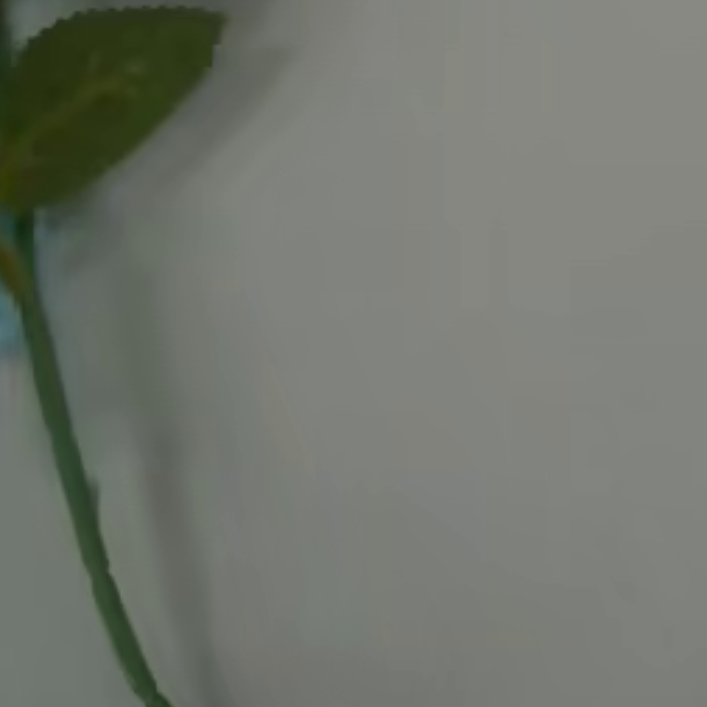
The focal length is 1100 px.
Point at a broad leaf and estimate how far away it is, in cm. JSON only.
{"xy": [71, 101], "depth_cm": 21.3}
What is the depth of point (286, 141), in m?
0.236
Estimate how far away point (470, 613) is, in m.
0.247
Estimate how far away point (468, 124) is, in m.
0.226
